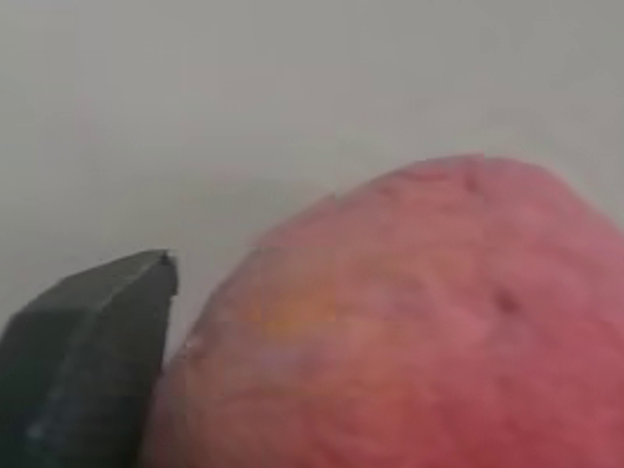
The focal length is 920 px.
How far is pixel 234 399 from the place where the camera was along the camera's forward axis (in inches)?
2.72

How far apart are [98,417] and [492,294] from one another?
32 millimetres

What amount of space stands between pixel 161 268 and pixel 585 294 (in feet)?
0.142

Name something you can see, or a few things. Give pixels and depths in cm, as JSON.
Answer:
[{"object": "peach", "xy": [466, 466], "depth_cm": 6.1}]

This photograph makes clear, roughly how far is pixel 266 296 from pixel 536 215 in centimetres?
2.4

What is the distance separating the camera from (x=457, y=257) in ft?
0.241

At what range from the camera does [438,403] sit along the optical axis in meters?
0.063

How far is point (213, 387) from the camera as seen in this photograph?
0.233 feet

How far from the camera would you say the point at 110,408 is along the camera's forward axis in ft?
0.243

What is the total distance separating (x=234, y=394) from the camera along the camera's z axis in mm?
69

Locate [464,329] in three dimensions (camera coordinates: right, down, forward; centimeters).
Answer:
(1.1, 0.7, 6.7)

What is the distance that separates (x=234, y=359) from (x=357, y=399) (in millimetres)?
12

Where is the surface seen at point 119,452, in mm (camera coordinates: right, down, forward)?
(-16, 18, 75)

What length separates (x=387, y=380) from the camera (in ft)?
0.213

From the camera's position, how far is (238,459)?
66 mm
